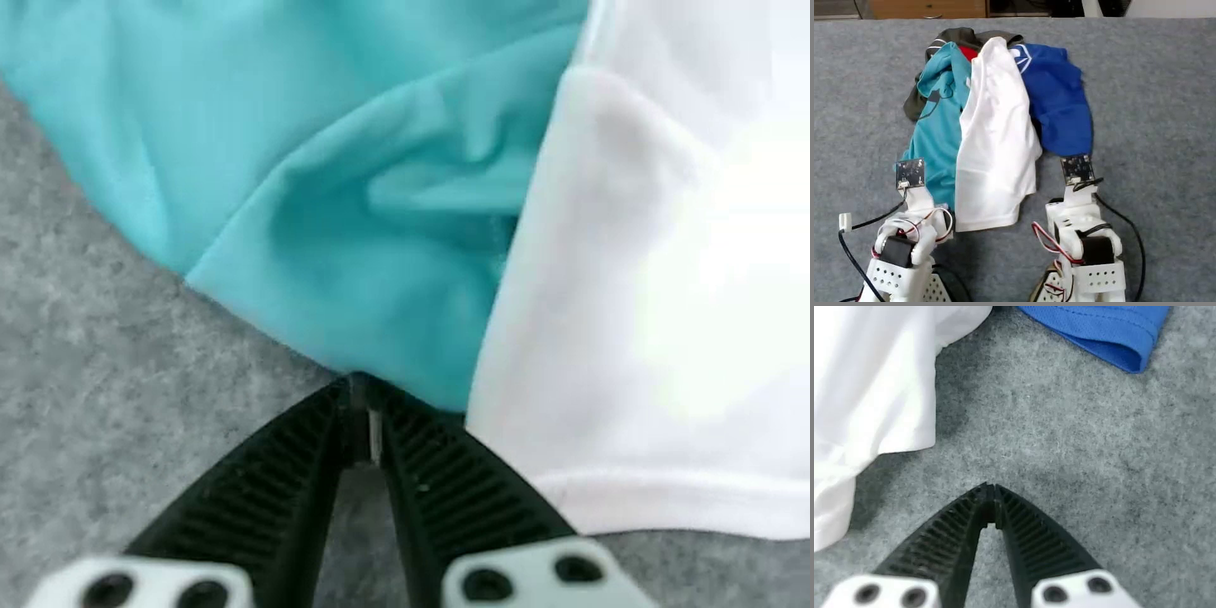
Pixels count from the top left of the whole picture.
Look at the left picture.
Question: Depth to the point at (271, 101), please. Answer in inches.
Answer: Approximately 5 inches.

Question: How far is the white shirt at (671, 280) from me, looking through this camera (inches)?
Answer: Approximately 6 inches.

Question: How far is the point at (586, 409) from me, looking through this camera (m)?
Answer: Approximately 0.14 metres.

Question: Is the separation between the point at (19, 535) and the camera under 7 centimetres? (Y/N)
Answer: N.

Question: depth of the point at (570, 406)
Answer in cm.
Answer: Approximately 14 centimetres.

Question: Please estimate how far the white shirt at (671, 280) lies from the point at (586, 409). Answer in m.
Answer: Approximately 0.04 metres.

